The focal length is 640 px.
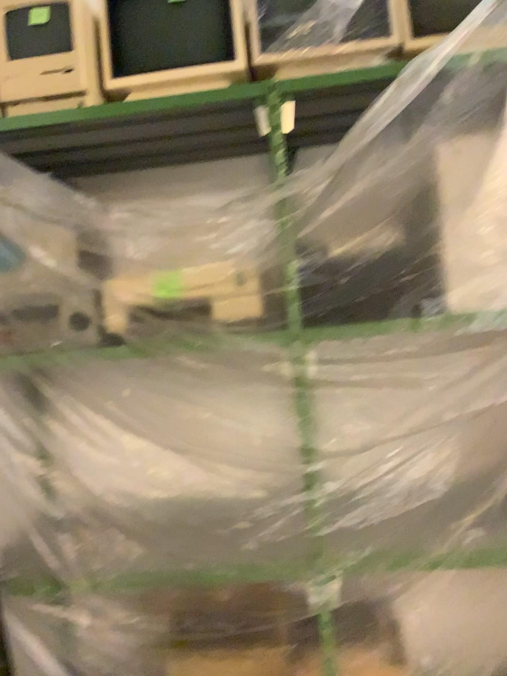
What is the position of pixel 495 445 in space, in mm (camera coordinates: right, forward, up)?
(635, 1691, -282)

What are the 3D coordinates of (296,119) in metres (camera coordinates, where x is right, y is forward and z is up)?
(0.13, 1.91, 0.65)

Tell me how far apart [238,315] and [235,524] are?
575mm

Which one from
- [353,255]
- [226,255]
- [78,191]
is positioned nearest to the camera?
[226,255]

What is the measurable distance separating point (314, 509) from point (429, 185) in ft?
2.98

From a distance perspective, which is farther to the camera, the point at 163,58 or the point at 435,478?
the point at 163,58

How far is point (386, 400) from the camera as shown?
5.54 ft

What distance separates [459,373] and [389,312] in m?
0.24

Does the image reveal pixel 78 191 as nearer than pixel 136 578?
No

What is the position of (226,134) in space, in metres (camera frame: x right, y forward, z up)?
(-0.10, 2.29, 0.72)

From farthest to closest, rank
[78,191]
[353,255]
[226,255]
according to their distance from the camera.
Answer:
[78,191]
[353,255]
[226,255]

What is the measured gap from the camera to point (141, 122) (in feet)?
7.13

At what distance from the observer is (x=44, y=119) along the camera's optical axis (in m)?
1.76

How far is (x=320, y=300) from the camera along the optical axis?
1.76 meters

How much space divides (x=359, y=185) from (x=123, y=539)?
3.89 ft

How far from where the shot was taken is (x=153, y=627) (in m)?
1.80

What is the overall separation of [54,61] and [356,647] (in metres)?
1.78

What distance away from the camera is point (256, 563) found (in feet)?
5.86

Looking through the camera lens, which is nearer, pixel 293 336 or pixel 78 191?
pixel 293 336

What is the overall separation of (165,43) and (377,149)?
0.72m

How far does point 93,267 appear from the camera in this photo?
181cm

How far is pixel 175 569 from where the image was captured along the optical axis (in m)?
1.83

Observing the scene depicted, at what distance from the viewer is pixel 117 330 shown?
1821mm
